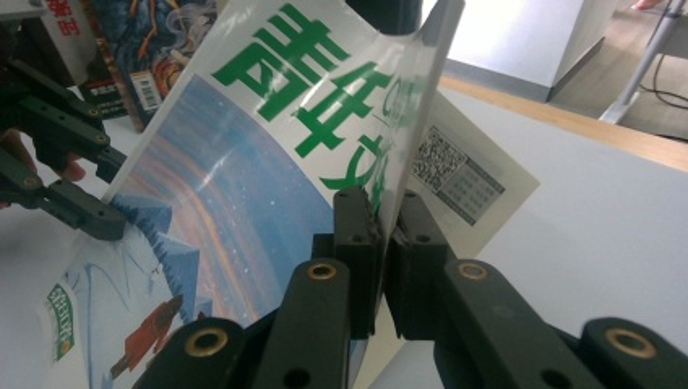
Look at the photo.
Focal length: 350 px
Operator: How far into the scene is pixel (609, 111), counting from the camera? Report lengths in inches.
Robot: Looks like 59.4 in.
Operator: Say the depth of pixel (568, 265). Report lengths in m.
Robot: Somewhere near 0.247 m.
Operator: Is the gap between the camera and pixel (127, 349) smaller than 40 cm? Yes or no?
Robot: Yes
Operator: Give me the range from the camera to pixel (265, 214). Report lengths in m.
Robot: 0.165 m.
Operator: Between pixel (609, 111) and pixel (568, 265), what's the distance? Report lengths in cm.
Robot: About 165.3 cm apart.
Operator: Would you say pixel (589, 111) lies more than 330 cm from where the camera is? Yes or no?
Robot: No
